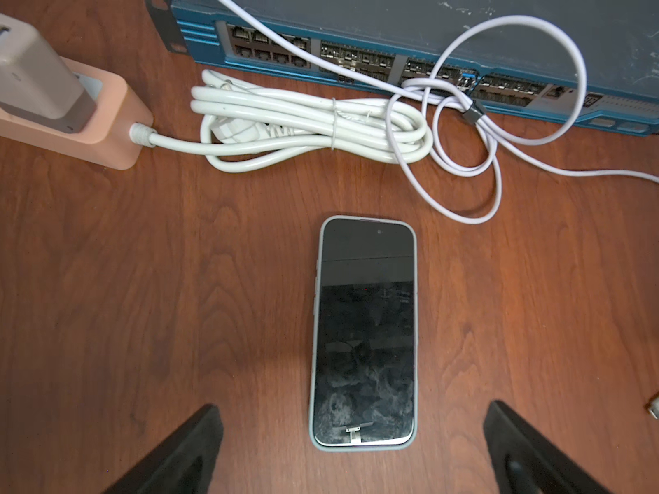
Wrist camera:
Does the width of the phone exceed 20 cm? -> No
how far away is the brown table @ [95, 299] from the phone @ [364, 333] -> Approx. 17.8 cm
